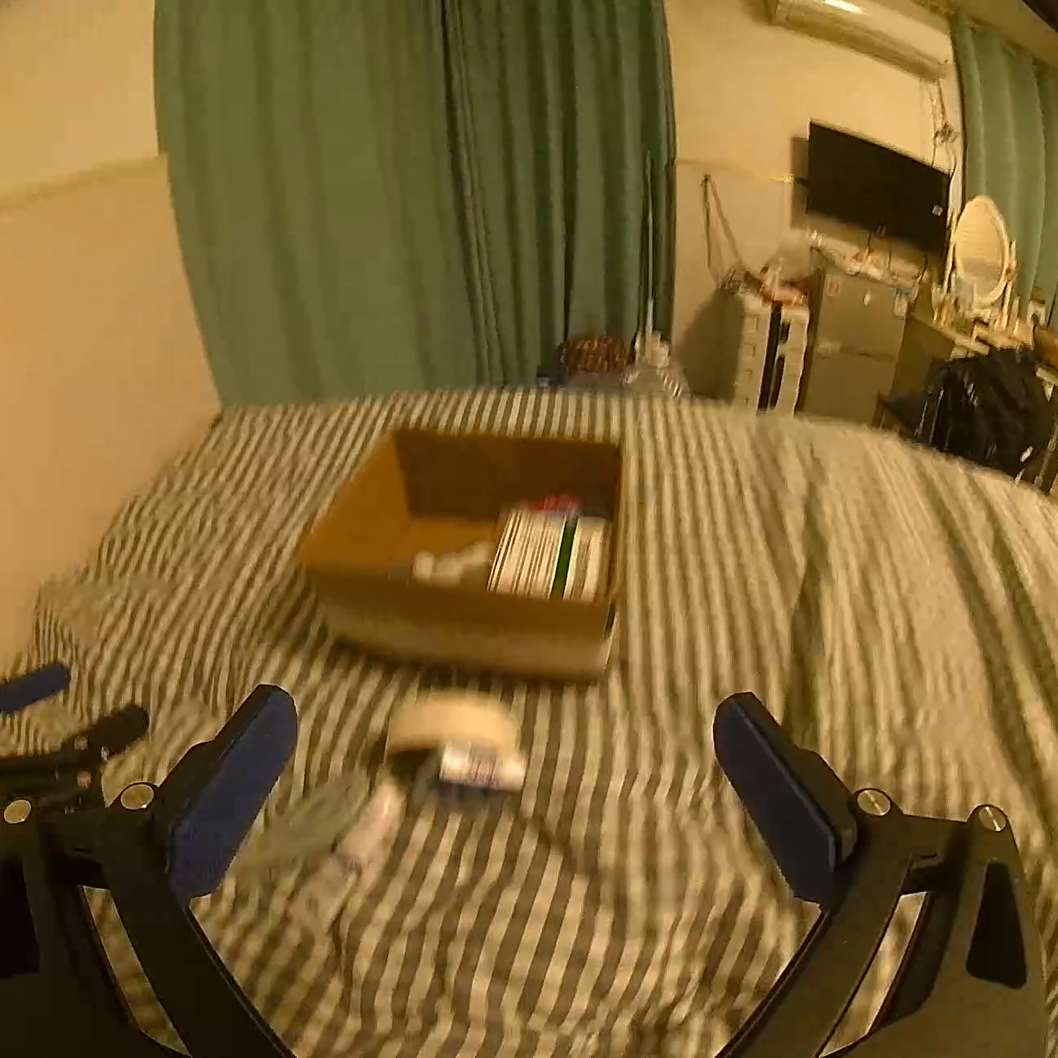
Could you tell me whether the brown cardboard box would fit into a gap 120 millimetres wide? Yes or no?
No.
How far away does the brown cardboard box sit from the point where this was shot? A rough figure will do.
Around 495 millimetres.
